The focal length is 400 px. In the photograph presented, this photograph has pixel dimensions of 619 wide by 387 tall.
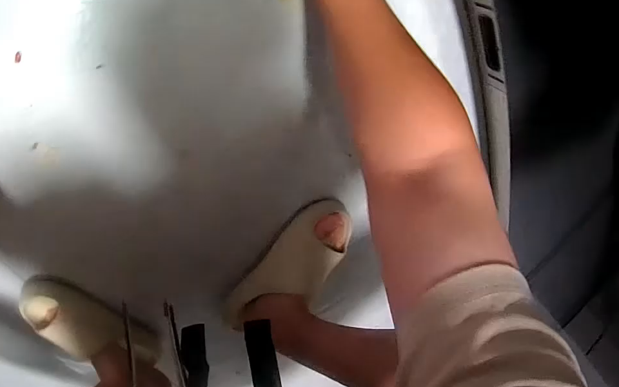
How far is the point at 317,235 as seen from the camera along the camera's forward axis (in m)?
0.552

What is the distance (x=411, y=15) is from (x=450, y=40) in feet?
0.249

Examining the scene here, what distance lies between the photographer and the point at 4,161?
35.4 cm

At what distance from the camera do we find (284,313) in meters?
0.540

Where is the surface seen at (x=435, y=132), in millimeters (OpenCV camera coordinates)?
(92, -40, 275)

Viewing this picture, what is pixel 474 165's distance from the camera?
0.267 metres

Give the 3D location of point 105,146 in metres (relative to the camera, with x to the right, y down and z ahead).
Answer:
(-0.224, -0.048, 0.395)

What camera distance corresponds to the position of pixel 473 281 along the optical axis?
8.22 inches

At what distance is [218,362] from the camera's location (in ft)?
2.819

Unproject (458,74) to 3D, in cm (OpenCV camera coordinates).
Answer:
(22.6, -16.1, 53.9)

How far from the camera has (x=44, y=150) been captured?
36.6 cm

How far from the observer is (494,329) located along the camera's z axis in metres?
0.189

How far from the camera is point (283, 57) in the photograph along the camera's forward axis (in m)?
0.422
